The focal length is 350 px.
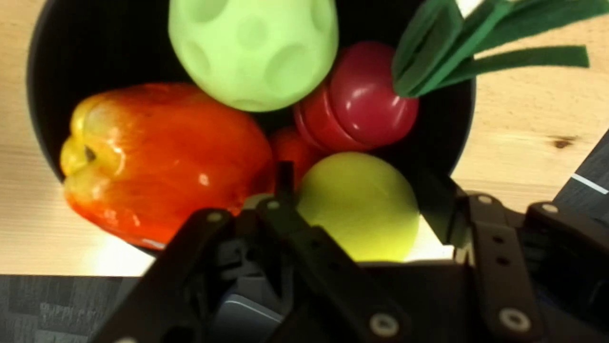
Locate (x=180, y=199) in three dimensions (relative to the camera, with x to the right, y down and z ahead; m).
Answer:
(-0.046, 0.009, 0.127)

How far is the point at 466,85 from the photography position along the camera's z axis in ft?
0.461

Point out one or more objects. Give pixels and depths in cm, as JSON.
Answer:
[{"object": "yellow-green fruit", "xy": [358, 205], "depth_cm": 14.4}, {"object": "large red-orange fruit", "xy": [167, 162], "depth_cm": 12.4}, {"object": "pale green ball", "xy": [252, 62], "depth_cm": 11.6}]

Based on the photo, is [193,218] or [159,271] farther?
[193,218]

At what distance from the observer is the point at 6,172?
214 mm

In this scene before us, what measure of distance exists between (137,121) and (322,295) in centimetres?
8.9

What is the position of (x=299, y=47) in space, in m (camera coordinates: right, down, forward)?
(-0.002, -0.043, 0.118)

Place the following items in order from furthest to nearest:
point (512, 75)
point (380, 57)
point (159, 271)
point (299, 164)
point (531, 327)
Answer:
point (512, 75) → point (299, 164) → point (380, 57) → point (159, 271) → point (531, 327)

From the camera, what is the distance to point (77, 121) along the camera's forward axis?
125 millimetres

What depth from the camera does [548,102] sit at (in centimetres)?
21.8

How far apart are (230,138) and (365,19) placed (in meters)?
0.085

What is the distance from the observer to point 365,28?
0.165 metres

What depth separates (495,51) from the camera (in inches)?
7.53

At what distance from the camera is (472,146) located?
234 millimetres

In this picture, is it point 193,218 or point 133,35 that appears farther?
point 133,35

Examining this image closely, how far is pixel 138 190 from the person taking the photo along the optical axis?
0.405 feet

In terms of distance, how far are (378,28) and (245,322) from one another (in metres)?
1.133

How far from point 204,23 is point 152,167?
5.2cm
